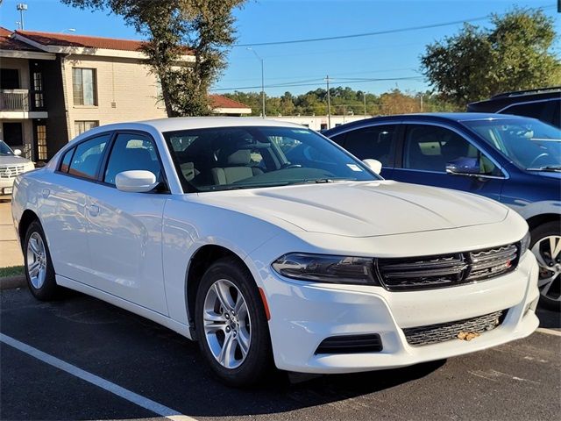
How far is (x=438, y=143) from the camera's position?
20.6 ft

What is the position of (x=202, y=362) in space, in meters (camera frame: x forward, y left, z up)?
(4.22, 0.53, -1.03)

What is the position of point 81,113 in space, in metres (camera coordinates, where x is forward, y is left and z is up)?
(32.59, 10.45, 5.07)

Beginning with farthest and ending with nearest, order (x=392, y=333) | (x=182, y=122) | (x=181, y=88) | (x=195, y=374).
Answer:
(x=181, y=88), (x=182, y=122), (x=195, y=374), (x=392, y=333)

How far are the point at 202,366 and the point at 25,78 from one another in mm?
32254

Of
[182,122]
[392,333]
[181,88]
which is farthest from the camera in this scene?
[181,88]

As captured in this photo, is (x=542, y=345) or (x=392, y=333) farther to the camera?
(x=542, y=345)

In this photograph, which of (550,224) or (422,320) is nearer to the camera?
(422,320)

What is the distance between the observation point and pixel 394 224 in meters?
3.52

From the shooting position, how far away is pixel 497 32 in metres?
33.2

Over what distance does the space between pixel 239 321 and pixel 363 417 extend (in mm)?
886

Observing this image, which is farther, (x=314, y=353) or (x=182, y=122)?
(x=182, y=122)

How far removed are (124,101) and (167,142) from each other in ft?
101

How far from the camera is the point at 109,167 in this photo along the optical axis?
5094 millimetres

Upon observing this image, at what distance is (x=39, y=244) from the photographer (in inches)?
232

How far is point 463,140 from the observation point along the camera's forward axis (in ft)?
19.7

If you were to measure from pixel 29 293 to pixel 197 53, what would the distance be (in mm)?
25076

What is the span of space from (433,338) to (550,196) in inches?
94.7

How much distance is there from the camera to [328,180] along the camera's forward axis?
4.66m

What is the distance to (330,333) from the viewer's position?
126 inches

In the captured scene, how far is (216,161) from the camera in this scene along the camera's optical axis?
457cm

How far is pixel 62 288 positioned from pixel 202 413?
2933 mm

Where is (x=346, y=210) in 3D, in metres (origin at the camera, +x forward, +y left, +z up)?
(3.71, -0.39, 0.00)
